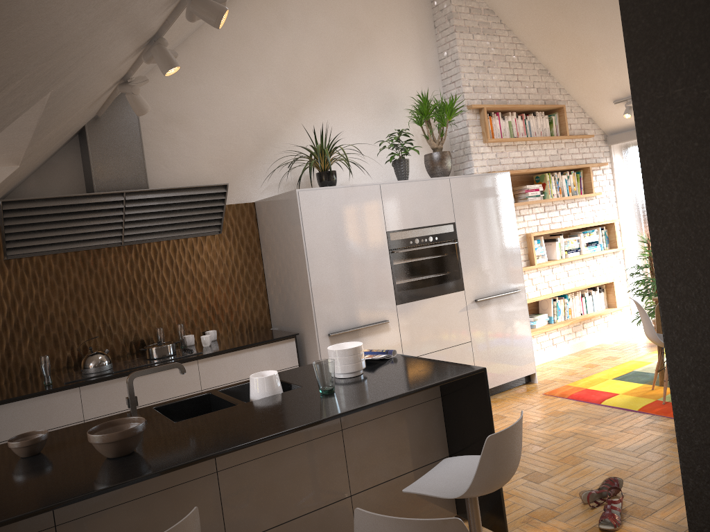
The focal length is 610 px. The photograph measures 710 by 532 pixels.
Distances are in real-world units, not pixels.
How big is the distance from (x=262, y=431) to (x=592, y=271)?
18.5ft

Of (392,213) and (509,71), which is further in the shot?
(509,71)

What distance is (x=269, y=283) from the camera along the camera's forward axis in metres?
5.14

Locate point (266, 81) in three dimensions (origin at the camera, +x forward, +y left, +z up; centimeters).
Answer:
(533, 77, 138)

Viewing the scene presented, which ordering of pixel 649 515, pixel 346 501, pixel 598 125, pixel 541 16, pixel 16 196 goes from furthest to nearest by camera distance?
pixel 598 125 > pixel 541 16 > pixel 16 196 > pixel 649 515 > pixel 346 501

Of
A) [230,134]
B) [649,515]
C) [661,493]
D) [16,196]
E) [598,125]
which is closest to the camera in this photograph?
[649,515]

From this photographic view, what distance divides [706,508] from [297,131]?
202 inches

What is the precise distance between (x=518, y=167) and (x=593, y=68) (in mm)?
1332

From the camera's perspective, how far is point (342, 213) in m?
4.73

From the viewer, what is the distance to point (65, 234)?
4254 millimetres

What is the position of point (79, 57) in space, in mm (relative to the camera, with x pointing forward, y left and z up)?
(1816, 815, 539)

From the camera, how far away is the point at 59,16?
123cm

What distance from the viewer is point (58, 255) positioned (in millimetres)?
4369

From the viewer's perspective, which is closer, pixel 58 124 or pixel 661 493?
pixel 58 124

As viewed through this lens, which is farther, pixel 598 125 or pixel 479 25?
pixel 598 125

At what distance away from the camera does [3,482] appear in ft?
7.06

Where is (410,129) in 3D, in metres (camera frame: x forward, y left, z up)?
(6.13, -0.55, 1.11)

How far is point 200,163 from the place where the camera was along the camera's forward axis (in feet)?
16.3

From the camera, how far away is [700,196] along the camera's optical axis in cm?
51

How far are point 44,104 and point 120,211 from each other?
7.86 feet

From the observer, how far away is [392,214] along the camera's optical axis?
4983 millimetres

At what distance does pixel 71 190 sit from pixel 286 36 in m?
2.29

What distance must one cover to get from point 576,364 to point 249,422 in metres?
4.66
